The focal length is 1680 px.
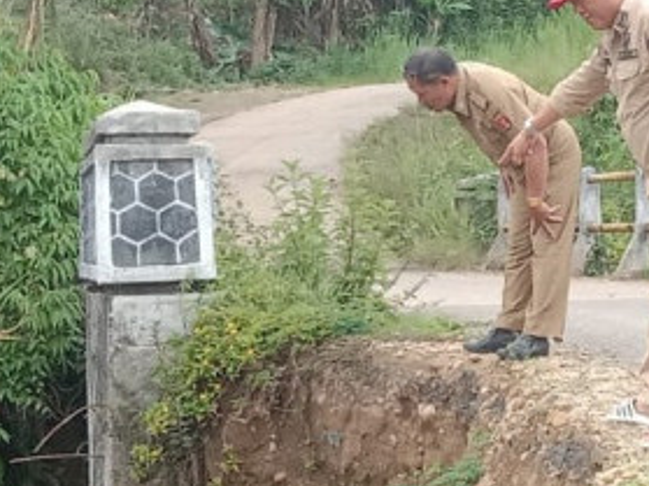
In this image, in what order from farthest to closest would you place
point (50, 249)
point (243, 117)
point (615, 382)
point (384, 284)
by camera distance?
point (243, 117), point (50, 249), point (384, 284), point (615, 382)

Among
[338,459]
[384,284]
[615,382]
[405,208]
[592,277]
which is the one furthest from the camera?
[405,208]

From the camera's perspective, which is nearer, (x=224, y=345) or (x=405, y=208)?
(x=224, y=345)

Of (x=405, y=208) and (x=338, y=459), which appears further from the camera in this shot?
(x=405, y=208)

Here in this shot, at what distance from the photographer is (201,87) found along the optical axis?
26.9 meters

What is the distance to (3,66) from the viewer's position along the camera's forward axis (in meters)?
11.9

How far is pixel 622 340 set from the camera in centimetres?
832

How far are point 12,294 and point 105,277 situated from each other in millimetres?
3355

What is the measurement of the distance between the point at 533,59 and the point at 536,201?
16.9 meters

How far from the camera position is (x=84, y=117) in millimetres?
12117

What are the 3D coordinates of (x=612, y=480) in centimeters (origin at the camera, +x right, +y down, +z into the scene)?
(87, 72, 498)

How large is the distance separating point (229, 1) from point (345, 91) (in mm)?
4872

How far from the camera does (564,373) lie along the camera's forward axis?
6.72 m

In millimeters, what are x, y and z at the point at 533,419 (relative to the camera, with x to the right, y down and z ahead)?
(759, 643, 6038)

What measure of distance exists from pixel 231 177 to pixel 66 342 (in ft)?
25.2

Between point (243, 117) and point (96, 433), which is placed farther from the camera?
point (243, 117)

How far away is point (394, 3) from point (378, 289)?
2108 cm

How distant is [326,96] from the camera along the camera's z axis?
25183 mm

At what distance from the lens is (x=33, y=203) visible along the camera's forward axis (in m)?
11.6

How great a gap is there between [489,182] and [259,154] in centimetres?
363

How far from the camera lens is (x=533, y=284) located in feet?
22.6

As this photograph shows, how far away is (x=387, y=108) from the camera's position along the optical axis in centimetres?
2315

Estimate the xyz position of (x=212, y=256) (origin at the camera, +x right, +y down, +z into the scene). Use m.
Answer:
(-0.55, 0.07, 8.47)
